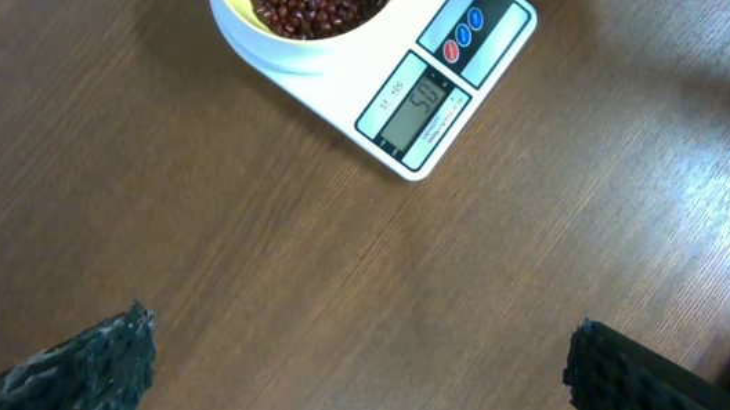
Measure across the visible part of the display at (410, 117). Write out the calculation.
True span: about 5.1 cm
Endpoints: (392, 143), (436, 84)
Apparent span = sqrt((436 - 392)^2 + (143 - 84)^2) = 74 px
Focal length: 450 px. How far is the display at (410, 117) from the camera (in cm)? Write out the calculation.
Distance = focal length * true span / apparent span = 450 * 5.1 / 74 = 31.0 cm
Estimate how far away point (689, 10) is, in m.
0.33
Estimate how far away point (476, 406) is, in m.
0.32
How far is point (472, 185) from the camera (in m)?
0.33
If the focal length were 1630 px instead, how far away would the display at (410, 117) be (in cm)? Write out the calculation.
Distance = focal length * true span / apparent span = 1630 * 5.1 / 74 = 112.3 cm
